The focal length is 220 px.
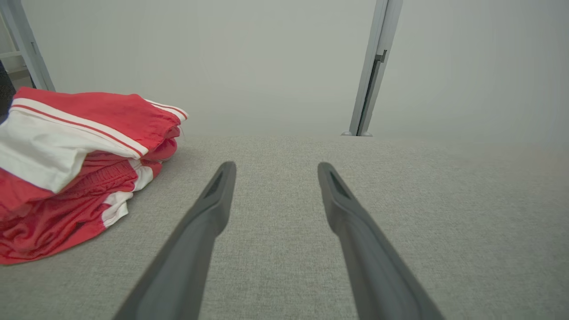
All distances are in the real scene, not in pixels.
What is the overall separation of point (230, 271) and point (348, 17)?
2.130 ft

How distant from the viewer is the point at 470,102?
685 mm

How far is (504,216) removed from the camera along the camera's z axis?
251 mm

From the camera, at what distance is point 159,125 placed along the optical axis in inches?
10.39

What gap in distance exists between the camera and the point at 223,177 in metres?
0.09

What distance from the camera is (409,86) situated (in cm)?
66.8

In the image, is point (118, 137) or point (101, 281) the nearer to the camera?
point (101, 281)

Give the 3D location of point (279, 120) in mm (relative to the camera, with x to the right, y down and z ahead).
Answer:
(-12, -113, 730)

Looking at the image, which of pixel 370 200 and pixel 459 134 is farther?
pixel 459 134

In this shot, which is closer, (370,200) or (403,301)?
(403,301)

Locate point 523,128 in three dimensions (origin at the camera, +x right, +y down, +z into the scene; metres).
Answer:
(0.850, -0.091, 0.722)

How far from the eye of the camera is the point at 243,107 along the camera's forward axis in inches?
27.87

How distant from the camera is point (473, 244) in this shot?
0.22 meters

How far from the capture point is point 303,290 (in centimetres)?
17.9

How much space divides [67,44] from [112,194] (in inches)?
26.97

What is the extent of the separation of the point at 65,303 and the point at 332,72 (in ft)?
2.27

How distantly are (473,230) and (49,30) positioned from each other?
3.486ft

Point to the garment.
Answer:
(75, 177)
